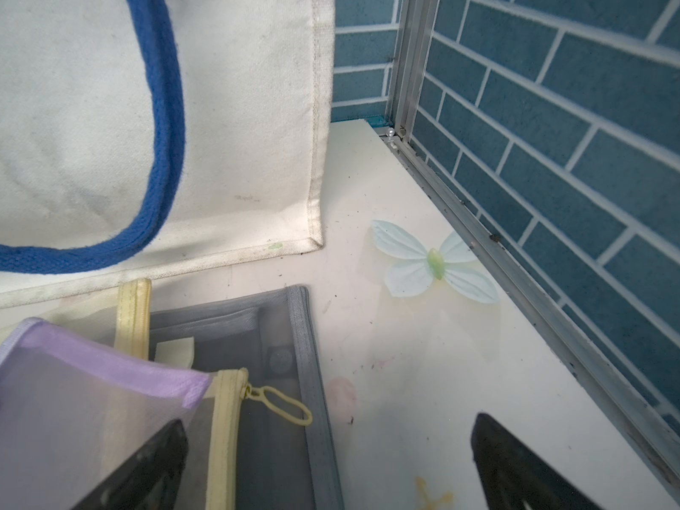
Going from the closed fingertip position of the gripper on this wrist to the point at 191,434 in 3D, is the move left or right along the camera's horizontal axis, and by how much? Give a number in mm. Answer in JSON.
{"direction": "left", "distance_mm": 65}

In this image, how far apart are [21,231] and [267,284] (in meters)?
0.153

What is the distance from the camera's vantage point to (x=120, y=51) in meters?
0.109

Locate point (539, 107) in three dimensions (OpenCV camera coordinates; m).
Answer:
(0.180, -0.125, 0.277)

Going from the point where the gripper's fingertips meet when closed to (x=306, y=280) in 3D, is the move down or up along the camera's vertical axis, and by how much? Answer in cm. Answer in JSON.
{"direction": "up", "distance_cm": 3.4}

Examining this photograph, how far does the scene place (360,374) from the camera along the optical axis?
0.184m

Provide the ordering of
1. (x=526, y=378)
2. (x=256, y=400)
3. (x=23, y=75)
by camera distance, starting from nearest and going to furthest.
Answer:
(x=23, y=75) → (x=256, y=400) → (x=526, y=378)

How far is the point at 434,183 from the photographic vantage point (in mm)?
363

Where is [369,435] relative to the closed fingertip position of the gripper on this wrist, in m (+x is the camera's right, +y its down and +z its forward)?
(0.022, 0.042, 0.067)

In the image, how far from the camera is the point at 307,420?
0.161m

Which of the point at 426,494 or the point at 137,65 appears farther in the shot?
the point at 426,494

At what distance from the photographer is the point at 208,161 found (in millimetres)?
169

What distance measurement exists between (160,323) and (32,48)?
0.148m

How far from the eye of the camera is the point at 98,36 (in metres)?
0.104

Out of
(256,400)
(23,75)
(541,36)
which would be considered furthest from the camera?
(541,36)

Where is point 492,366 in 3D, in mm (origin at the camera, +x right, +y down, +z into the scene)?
(102, 70, 199)

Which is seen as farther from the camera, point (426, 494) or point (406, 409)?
point (406, 409)

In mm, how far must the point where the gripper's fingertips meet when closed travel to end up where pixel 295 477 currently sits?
76

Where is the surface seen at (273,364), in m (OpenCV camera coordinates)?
(-0.043, 0.066, 0.180)

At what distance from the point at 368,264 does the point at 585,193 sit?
0.195 m

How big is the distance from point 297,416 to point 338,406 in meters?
0.025

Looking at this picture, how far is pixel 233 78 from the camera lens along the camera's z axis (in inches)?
5.63

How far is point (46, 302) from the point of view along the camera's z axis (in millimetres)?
194

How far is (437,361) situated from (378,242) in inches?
4.23

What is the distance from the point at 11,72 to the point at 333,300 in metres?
0.193

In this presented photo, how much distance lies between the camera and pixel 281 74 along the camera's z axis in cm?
15.2

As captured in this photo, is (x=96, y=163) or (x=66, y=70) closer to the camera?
(x=66, y=70)
